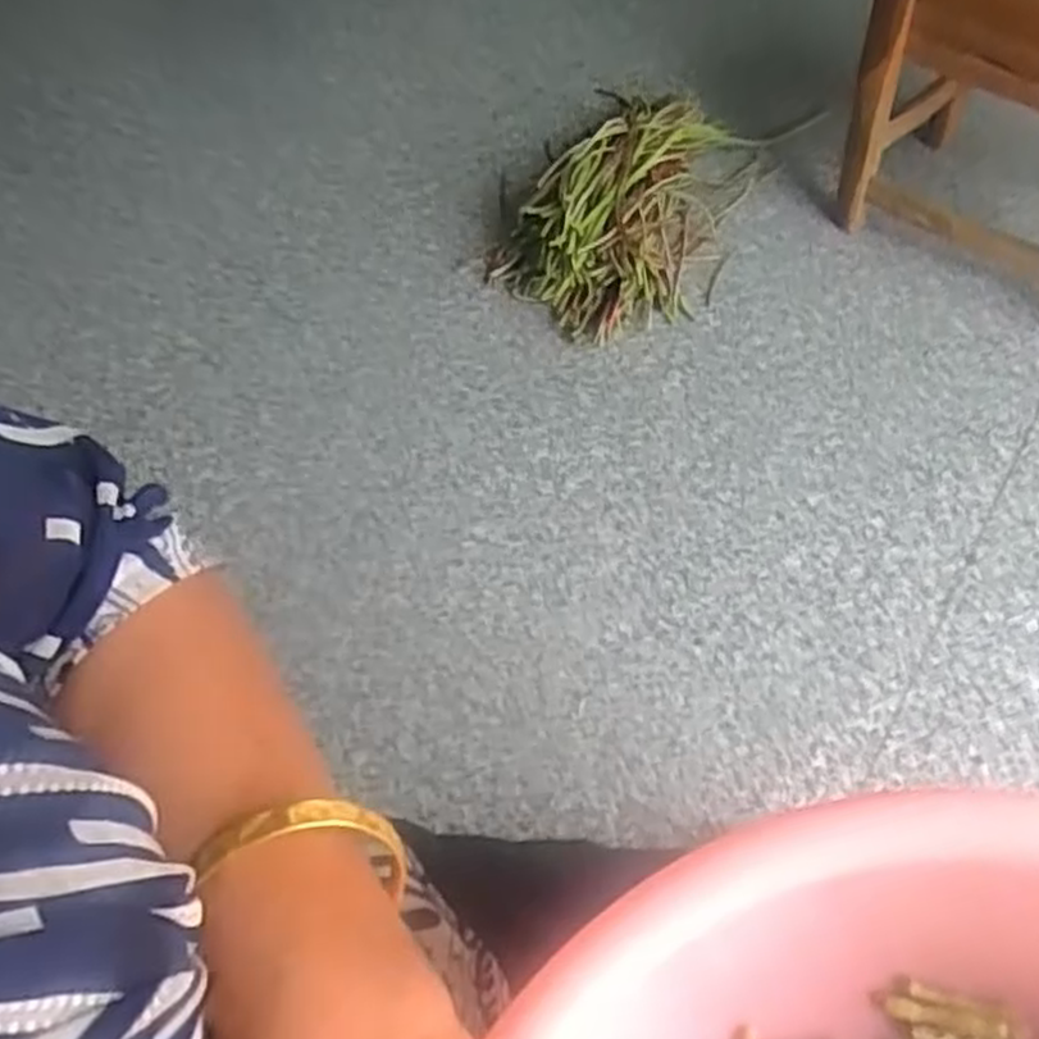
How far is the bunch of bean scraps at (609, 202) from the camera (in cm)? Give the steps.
Opposite edges: (701, 108), (554, 321)
Real size ≈ 30.5 cm
Size in pixels = √((701 - 554)² + (321 - 108)²) = 259 px
Focal length ≈ 920 px
Depth = focal length · real size / size in pixels = 920 · 30.5 / 259 = 108.3 cm
